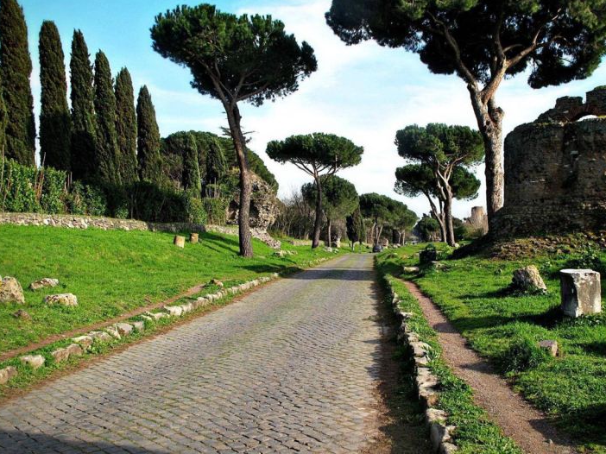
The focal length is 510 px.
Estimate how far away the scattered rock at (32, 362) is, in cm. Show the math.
Edge pixels: (19, 360), (45, 359)
True span ≈ 34.4 cm
Span in pixels = √((45 - 19)² + (360 - 359)²) = 26 px
Distance = focal length · true span / span in pixels = 510 · 34.4 / 26 = 674.8 cm
